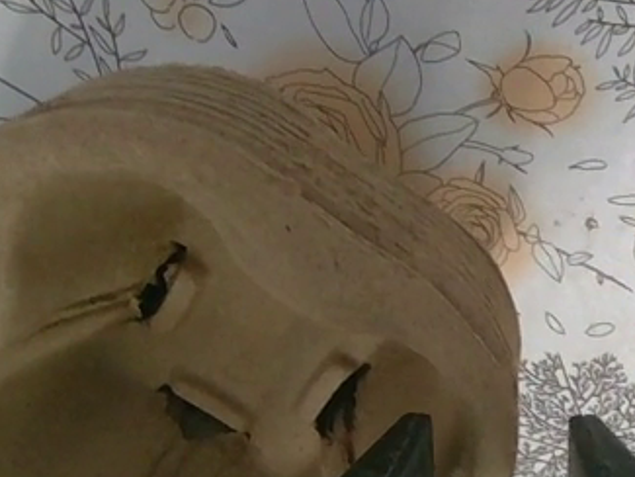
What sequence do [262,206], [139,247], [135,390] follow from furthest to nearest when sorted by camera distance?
[135,390]
[139,247]
[262,206]

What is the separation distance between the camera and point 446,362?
0.136 m

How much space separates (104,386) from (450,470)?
79mm

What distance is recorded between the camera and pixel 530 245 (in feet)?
0.677

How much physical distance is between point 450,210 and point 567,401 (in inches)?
2.51

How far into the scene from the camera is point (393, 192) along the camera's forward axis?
0.494ft

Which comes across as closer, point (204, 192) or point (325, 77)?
point (204, 192)

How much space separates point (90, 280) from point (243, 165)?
0.050 m

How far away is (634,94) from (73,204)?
121mm

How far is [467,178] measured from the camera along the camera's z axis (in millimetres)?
204

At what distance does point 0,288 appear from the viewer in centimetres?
14.9

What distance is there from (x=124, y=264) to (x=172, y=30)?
64 millimetres

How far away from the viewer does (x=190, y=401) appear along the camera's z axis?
0.193 metres

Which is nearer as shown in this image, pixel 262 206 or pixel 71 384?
pixel 262 206

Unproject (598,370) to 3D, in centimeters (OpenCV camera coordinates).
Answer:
(7.5, 3.5, 21.5)

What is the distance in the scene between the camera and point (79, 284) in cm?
16.4

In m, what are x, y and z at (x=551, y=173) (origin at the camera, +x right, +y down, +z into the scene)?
(0.056, -0.016, 0.199)

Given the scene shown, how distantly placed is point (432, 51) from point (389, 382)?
0.078m

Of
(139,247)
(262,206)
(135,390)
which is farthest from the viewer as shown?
(135,390)

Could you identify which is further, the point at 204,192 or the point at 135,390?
the point at 135,390

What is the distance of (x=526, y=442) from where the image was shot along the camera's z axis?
0.750ft

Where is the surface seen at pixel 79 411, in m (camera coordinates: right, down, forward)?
(-0.047, 0.036, 0.183)

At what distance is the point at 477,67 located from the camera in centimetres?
19.4
